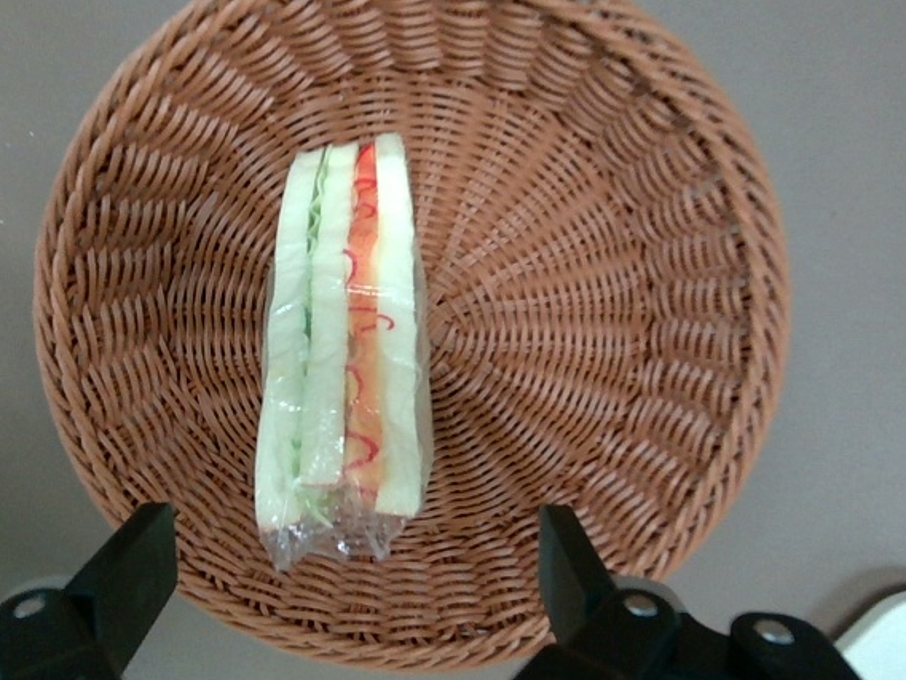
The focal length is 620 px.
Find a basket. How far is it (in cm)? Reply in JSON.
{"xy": [597, 213], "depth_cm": 26.9}
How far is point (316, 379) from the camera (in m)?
0.189
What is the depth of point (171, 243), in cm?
27.6
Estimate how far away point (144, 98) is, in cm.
22.5
